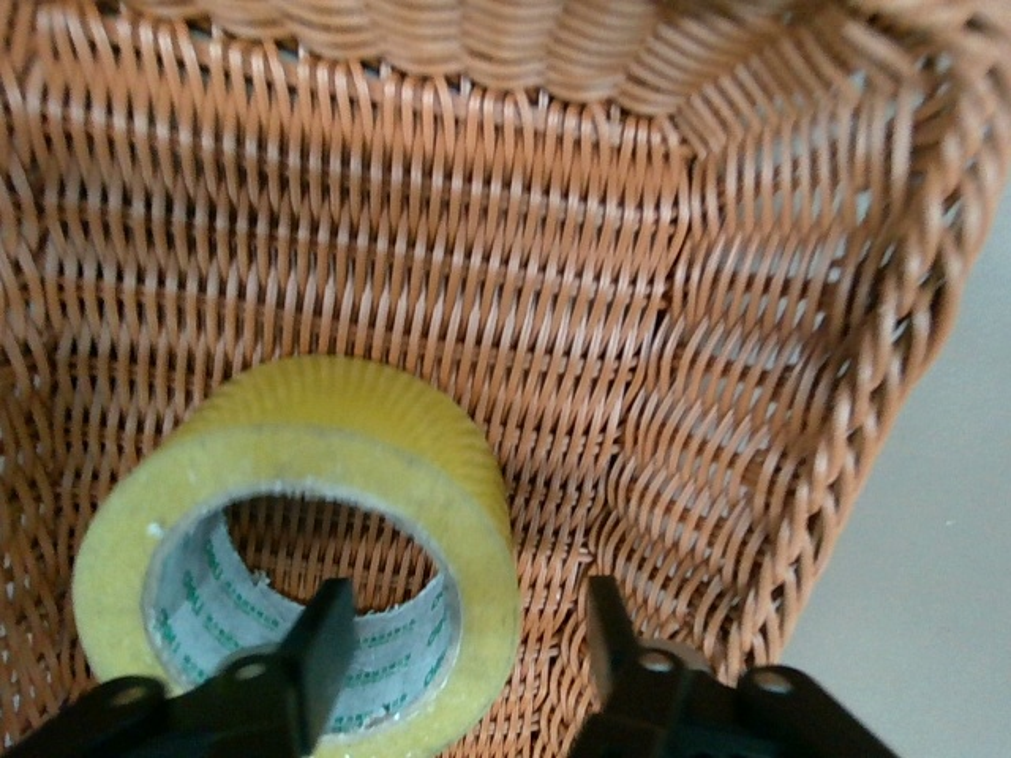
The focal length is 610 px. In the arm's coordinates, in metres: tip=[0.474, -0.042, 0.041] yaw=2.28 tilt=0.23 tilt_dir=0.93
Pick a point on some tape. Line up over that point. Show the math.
Tape: at (345, 430)
Going straight down, the gripper lands at: (469, 603)
Error right in the picture ≈ -0.026 m
Error up in the picture ≈ 0.055 m
Picture right, in the arm's axes = (cos(yaw), sin(yaw)) = (cos(2.28), sin(2.28)) = (-0.651, 0.759)
Picture up, in the arm's axes = (-sin(yaw), cos(yaw)) = (-0.759, -0.651)
Move = error right · picture right + error up · picture up = -0.026 · (-0.651, 0.759) + 0.055 · (-0.759, -0.651) = (-0.025, -0.056) m
Goal = tip + move = (0.474, -0.042) + (-0.025, -0.056) = (0.449, -0.098) m
Distance to move = √((-0.025)² + (-0.056)²) = 0.061 m
Already lined up (within 0.02 m)? 0.061 ≥ 0.02, so no
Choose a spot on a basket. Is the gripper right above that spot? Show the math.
Basket: at (672, 236)
Going straight down, the gripper lands at: (469, 603)
Error right in the picture ≈ 0.058 m
Error up in the picture ≈ 0.092 m
Picture right, in the arm's axes = (cos(yaw), sin(yaw)) = (cos(2.28), sin(2.28)) = (-0.651, 0.759)
Picture up, in the arm's axes = (-sin(yaw), cos(yaw)) = (-0.759, -0.651)
Move = error right · picture right + error up · picture up = 0.058 · (-0.651, 0.759) + 0.092 · (-0.759, -0.651) = (-0.108, -0.016) m
Goal = tip + move = (0.474, -0.042) + (-0.108, -0.016) = (0.366, -0.058) m
Distance to move = √((-0.108)² + (-0.016)²) = 0.109 m
Lined up (within 0.02 m)? 0.109 ≥ 0.02, so no
